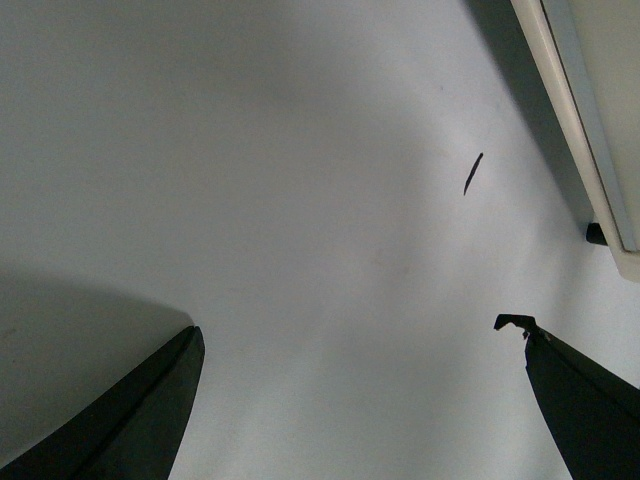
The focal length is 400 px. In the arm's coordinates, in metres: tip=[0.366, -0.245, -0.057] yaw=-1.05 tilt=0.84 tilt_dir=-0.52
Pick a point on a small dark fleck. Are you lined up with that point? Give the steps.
Small dark fleck: at (472, 173)
Spot straight below the gripper: (286, 306)
Error right in the image ≈ 0.102 m
Error up in the image ≈ 0.044 m
Image right, in the arm's axes = (cos(yaw), sin(yaw)) = (cos(-1.05), sin(-1.05)) = (0.498, -0.867)
Image up, in the arm's axes = (-sin(yaw), cos(yaw)) = (0.867, 0.498)
Move = error right * image right + error up * image up = 0.102 * (0.498, -0.867) + 0.044 * (0.867, 0.498) = (0.089, -0.067) m
New position = tip + move = (0.366, -0.245) + (0.089, -0.067) = (0.455, -0.312) m
Length of the move = sqrt(0.089^2 + (-0.067)^2) = 0.111 m
Lined up (within 0.02 m)? 0.111 >= 0.02, so no
